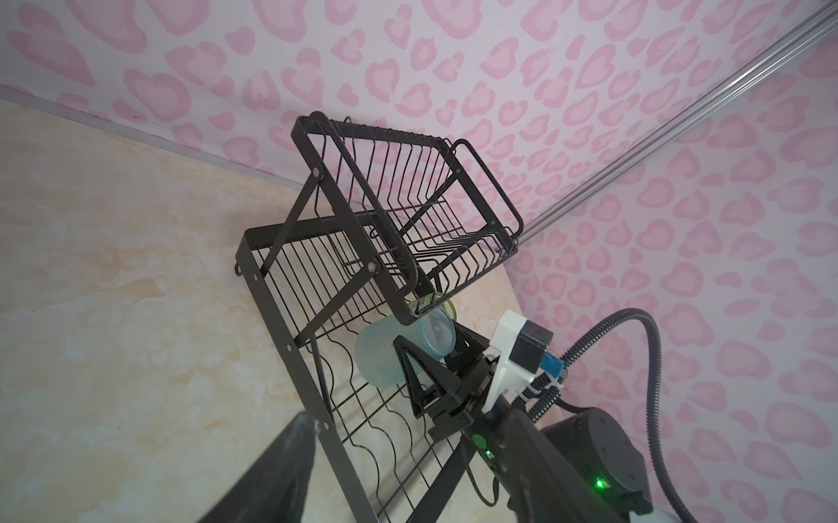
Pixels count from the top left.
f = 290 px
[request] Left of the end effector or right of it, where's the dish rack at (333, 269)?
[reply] left
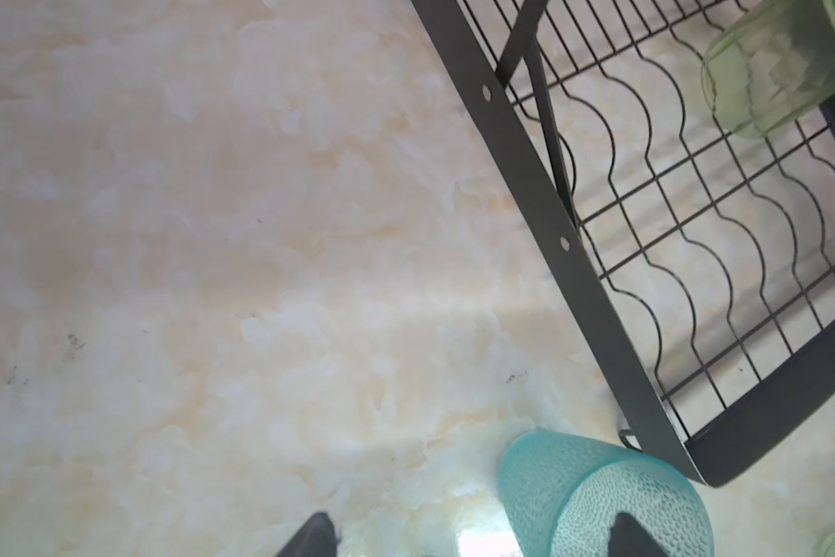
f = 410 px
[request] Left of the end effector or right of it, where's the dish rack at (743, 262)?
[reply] right
